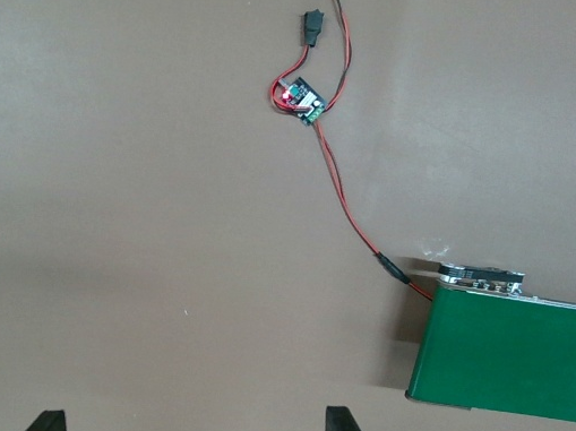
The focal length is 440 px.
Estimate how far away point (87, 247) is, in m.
0.568
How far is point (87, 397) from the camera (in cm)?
61.3
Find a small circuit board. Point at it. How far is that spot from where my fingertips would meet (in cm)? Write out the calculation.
Where the fingertips would meet: pixel (198, 418), depth ≈ 16.4 cm
Small circuit board: pixel (299, 94), depth ≈ 52.4 cm
Forward = object depth − fingertip depth = 52.4 − 16.4 = 36.0 cm
Right of the fingertips ≈ 9.8 cm
Down from the fingertips ≈ -25.2 cm
Straight-line distance = √(forward² + right² + down²) = √(36.0² + 9.8² + (-25.2)²) = 45.0 cm
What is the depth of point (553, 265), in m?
0.587
